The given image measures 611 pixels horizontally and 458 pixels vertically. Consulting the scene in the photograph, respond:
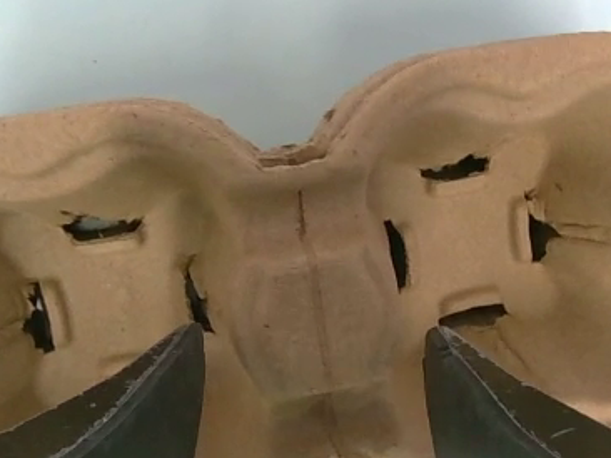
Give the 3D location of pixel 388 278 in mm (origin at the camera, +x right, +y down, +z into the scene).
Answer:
(19, 11, 149)

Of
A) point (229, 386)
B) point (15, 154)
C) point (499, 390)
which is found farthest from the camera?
point (229, 386)

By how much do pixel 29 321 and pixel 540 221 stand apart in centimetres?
14.8

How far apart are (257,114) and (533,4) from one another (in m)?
0.10

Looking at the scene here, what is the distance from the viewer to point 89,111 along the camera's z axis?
0.455 feet

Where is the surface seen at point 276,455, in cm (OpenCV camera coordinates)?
(-0.7, 5.3, 15.0)

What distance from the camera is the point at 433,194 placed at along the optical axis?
7.19 inches

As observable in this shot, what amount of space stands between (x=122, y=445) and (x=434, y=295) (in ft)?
0.39

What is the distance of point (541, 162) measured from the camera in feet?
0.59

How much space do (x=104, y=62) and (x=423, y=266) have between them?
0.11 meters

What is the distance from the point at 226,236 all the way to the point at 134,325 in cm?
4.9

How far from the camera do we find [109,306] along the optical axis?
180 mm

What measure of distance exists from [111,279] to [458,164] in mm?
100

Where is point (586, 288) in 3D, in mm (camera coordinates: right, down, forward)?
(78, 17, 179)

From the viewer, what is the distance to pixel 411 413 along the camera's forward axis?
156 mm

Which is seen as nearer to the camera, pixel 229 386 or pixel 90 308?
pixel 229 386

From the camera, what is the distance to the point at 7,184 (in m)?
0.14

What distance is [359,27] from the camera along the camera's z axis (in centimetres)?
21.3

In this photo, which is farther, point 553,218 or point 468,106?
point 553,218

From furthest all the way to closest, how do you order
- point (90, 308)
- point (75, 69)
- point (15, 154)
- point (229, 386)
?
point (75, 69)
point (90, 308)
point (229, 386)
point (15, 154)

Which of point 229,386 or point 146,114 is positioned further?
point 229,386

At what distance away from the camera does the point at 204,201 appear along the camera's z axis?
0.507 ft

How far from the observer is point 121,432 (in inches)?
3.46
